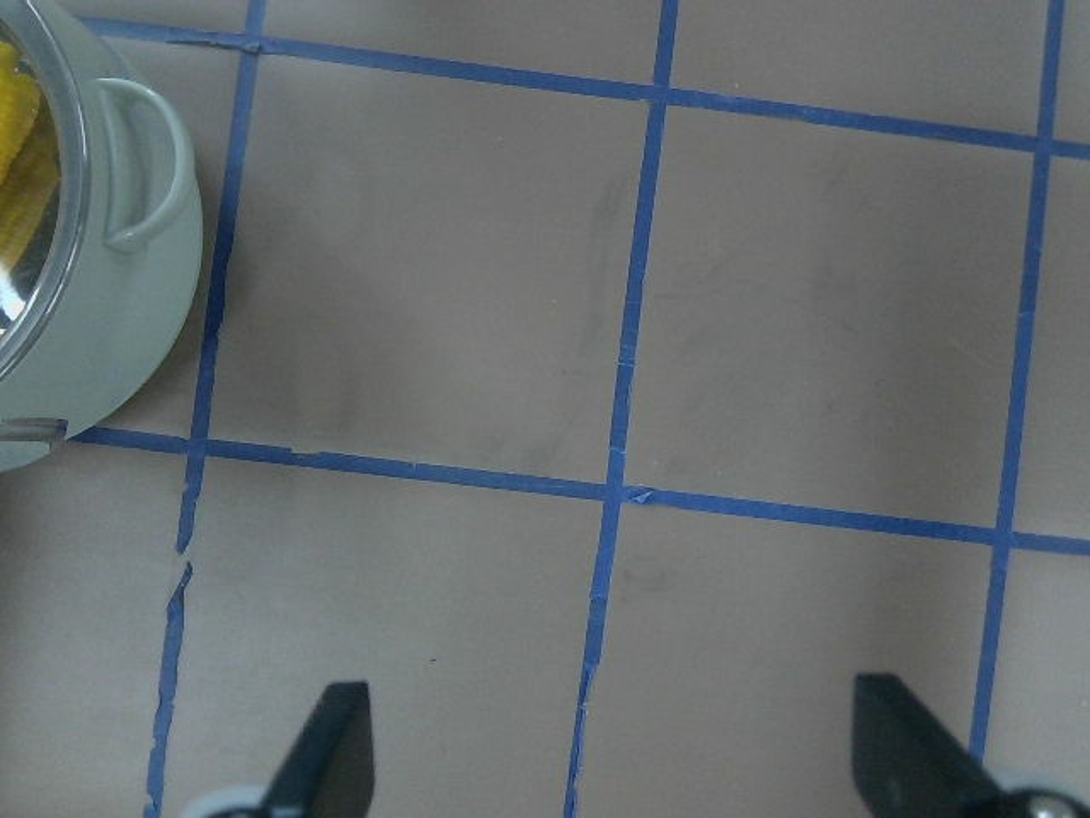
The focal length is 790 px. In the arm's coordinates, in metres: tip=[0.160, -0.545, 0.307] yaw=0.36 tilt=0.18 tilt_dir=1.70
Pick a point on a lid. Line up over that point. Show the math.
Lid: pixel (43, 144)
Going straight down, the gripper lands at: (554, 545)
Offset right in the picture ~ -0.265 m
Offset up in the picture ~ 0.219 m
Picture right, in the arm's axes = (cos(yaw), sin(yaw)) = (cos(0.36), sin(0.36)) = (0.936, 0.352)
Picture up, in the arm's axes = (-sin(yaw), cos(yaw)) = (-0.352, 0.936)
Move = offset right * picture right + offset up * picture up = -0.265 * (0.936, 0.352) + 0.219 * (-0.352, 0.936) = (-0.325, 0.112) m
New position = tip + move = (0.160, -0.545) + (-0.325, 0.112) = (-0.165, -0.433) m
Distance to move = sqrt((-0.325)**2 + 0.112**2) = 0.344 m
Lined up before moving (within 0.02 m)? 0.344 >= 0.02, so no
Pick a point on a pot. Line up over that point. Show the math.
Pot: pixel (96, 293)
Going straight down, the gripper lands at: (554, 545)
Offset right in the picture ~ -0.204 m
Offset up in the picture ~ 0.126 m
Picture right, in the arm's axes = (cos(yaw), sin(yaw)) = (cos(0.36), sin(0.36)) = (0.936, 0.352)
Picture up, in the arm's axes = (-sin(yaw), cos(yaw)) = (-0.352, 0.936)
Move = offset right * picture right + offset up * picture up = -0.204 * (0.936, 0.352) + 0.126 * (-0.352, 0.936) = (-0.235, 0.046) m
New position = tip + move = (0.160, -0.545) + (-0.235, 0.046) = (-0.075, -0.499) m
Distance to move = sqrt((-0.235)**2 + 0.046**2) = 0.239 m
Lined up before moving (within 0.02 m)? 0.239 >= 0.02, so no
